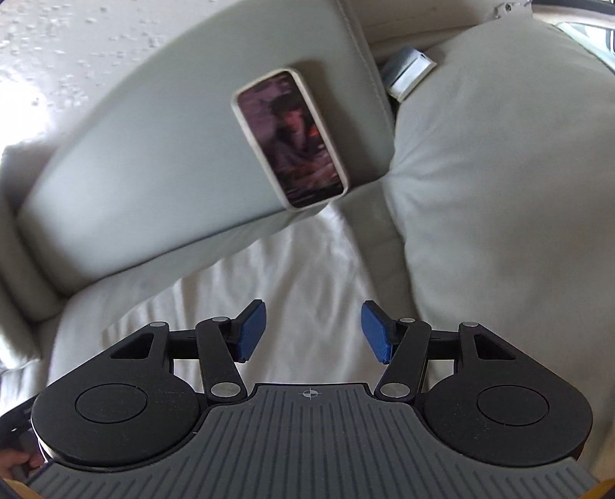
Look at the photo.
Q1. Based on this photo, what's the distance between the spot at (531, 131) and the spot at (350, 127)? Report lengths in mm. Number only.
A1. 181

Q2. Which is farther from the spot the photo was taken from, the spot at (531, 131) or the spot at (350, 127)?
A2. spot at (350, 127)

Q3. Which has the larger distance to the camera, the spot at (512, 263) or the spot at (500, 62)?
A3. spot at (500, 62)

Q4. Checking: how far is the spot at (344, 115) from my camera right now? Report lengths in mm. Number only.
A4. 267

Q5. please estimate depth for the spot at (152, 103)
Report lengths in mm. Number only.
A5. 268

